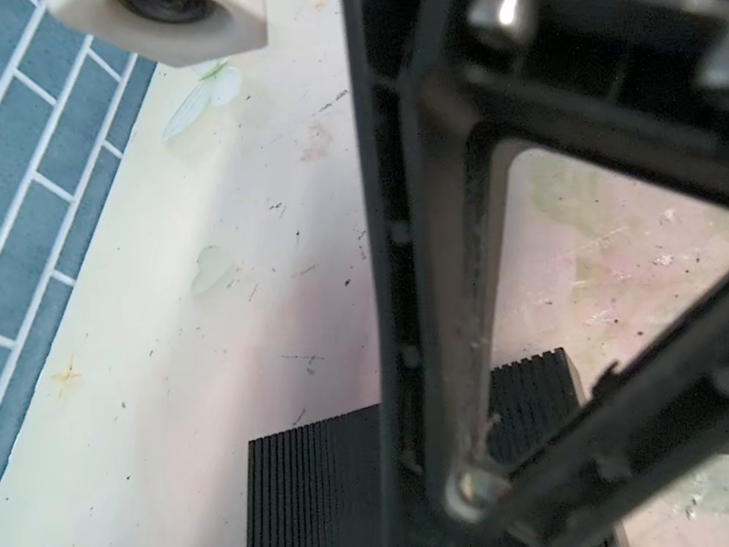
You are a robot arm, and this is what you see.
Question: What's the z-distance of point [287, 534] from the camera? Give it in centimeters.
Answer: 20.8 centimeters.

Question: Give an estimate of the distance between point [287, 534] and point [243, 481]. Give it in centimeters.
Answer: 6.3 centimeters.

Question: Which has the larger distance to the camera, point [142, 435] or point [26, 151]?
Answer: Point [26, 151].

Question: Estimate the true distance between point [165, 6] and point [180, 130]. Give it in centimeters.
Answer: 39.8 centimeters.

Question: What's the straight distance from point [142, 435] over to point [26, 151]? Give it in centimeters.
Answer: 26.6 centimeters.

Question: How far into the scene is point [165, 6], counting from the camera? Give it in centimeters.
Answer: 7.8 centimeters.

